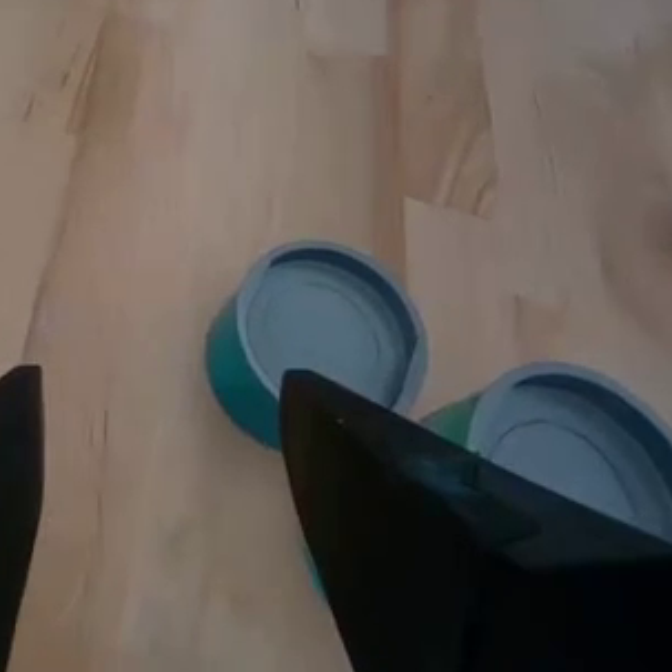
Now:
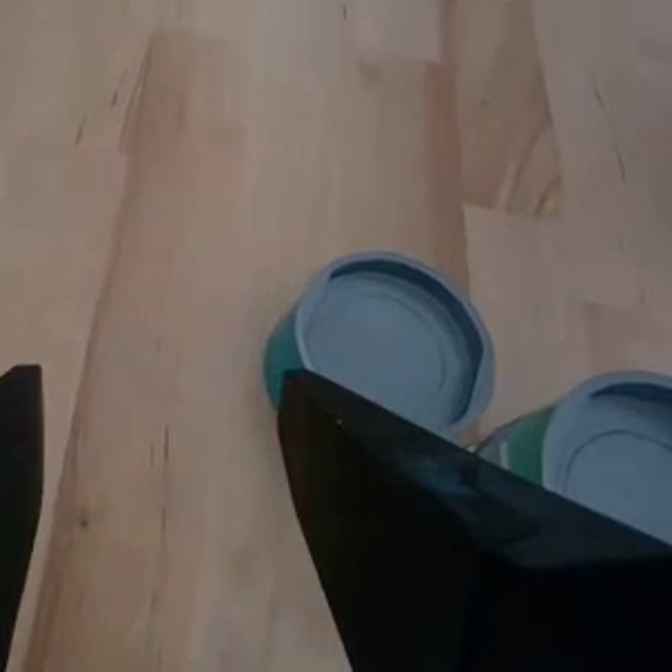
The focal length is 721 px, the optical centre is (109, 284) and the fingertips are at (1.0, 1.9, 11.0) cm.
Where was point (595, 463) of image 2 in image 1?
[516, 450]
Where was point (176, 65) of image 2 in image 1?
[127, 49]
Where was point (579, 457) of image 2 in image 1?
[502, 445]
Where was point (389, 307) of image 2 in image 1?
[327, 295]
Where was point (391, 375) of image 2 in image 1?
[329, 363]
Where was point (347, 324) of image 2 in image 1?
[286, 311]
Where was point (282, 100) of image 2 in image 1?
[232, 88]
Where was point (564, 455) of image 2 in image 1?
[488, 442]
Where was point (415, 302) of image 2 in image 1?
[353, 292]
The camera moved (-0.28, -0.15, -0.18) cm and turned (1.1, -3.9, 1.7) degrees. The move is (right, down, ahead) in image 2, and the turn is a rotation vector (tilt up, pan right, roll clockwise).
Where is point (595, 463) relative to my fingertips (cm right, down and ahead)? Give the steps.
Same point in image 1: (516, 450)
Lens distortion: small
Without the rotation = (516, 450) rotated by (-1.1, 3.9, -1.7) degrees = (591, 459)
Parallax in x = 591 - 595 = -4 px, too small to triangulate
Estimated depth: about 16.7 cm
Right of the camera: about 11.4 cm
Down from the camera: about 4.2 cm
Offset = (right, down, depth) - fingertips = (11.4, 4.2, 16.7) - (1.0, 1.9, 11.0) = (10.4, 2.3, 5.7) cm
Between the fingers? no
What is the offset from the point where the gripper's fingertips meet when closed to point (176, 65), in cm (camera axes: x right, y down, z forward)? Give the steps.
Same point in image 1: (127, 49)
Lens distortion: small
Without the rotation = (127, 49) rotated by (-1.1, 3.9, -1.7) degrees = (169, 62)
Parallax in x = 169 - 176 = -7 px, too small to triangulate
Estimated depth: about 31.5 cm
Right of the camera = (x - centre x) * depth / focal length = (176 - 109) * 31.5 / 721 = 2.9 cm
Down from the camera = (y - centre y) * depth / focal length = (65 - 284) * 31.5 / 721 = -9.6 cm
Offset = (right, down, depth) - fingertips = (2.9, -9.6, 31.5) - (1.0, 1.9, 11.0) = (1.9, -11.5, 20.5) cm
Between the fingers? no
